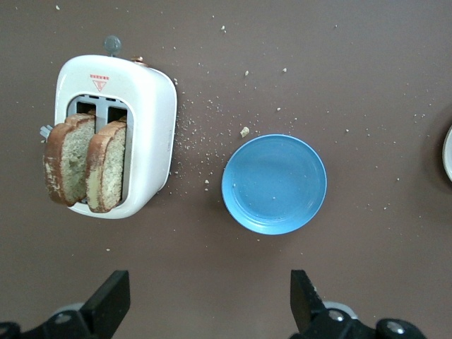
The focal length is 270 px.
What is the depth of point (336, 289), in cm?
59.6
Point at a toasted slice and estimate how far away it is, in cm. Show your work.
Pixel: (68, 140)
Endpoints: (61, 202), (73, 114)
Size in pixels = sqrt((73 - 61)^2 + (202 - 114)^2) = 89 px
Physical size ≈ 10.5 cm
Distance = focal length * physical size / size in pixels = 270 * 10.5 / 89 = 31.9 cm
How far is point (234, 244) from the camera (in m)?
0.571
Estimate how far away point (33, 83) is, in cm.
49.6
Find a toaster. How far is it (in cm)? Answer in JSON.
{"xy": [116, 87], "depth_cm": 34.3}
